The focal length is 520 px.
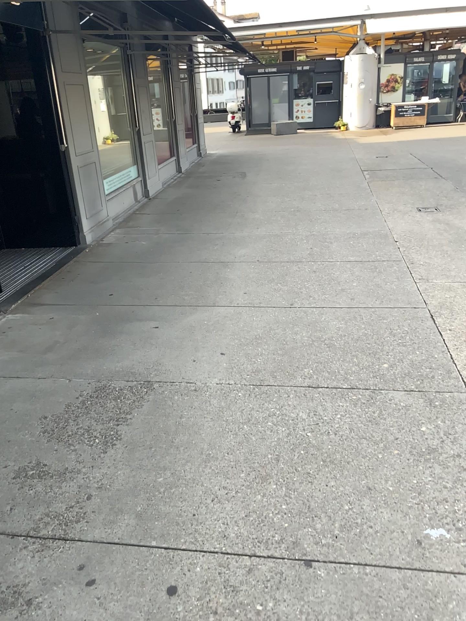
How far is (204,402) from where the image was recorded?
2.69 meters

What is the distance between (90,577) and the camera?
1.72 m

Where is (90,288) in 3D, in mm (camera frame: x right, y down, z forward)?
(-1216, -128, 4418)

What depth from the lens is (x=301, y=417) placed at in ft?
8.22

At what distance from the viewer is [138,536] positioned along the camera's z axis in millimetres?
1869

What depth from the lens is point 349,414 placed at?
249 cm

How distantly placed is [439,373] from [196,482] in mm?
1482

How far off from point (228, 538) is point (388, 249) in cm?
367

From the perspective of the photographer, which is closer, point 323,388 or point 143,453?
point 143,453

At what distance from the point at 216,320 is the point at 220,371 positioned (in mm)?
727

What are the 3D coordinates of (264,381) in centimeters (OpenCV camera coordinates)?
(18, 43, 285)

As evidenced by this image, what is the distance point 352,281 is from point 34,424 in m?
2.67

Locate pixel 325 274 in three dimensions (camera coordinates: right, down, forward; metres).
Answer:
(0.79, -0.25, 4.40)

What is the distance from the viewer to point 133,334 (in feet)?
11.5

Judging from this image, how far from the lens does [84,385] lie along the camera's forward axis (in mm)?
2906

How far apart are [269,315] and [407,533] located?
6.66 ft

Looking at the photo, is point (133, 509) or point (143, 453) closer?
point (133, 509)

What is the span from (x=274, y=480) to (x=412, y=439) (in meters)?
0.66

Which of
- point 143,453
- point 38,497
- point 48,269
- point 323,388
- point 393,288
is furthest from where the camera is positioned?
point 48,269

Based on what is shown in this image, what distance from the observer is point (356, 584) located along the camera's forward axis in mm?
1636

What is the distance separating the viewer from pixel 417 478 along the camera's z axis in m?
2.06

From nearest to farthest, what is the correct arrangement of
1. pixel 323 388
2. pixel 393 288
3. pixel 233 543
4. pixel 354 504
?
pixel 233 543, pixel 354 504, pixel 323 388, pixel 393 288
